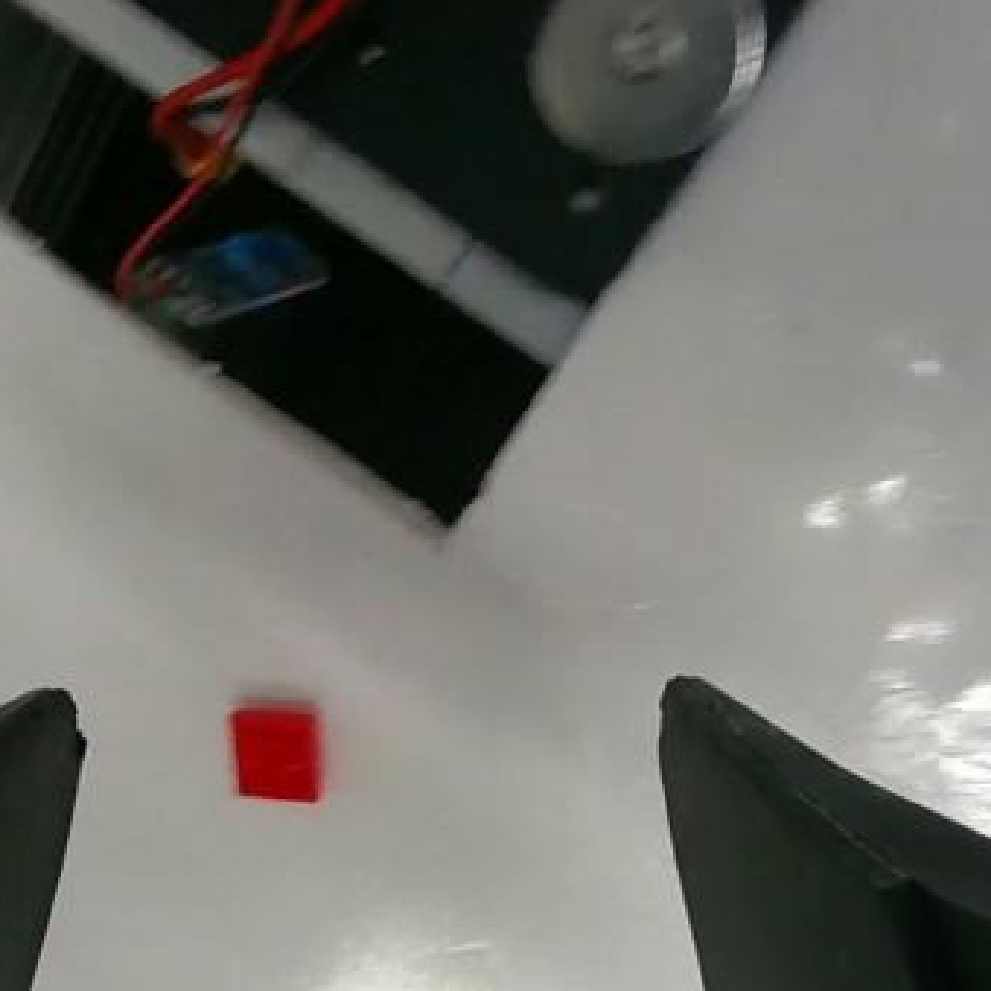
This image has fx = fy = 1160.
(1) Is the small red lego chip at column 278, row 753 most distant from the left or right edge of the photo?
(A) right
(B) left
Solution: A
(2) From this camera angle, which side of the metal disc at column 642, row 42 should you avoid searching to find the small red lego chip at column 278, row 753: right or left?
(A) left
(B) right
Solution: B
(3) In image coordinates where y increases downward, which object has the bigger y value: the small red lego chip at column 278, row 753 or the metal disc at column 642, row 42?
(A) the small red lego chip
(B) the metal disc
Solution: A
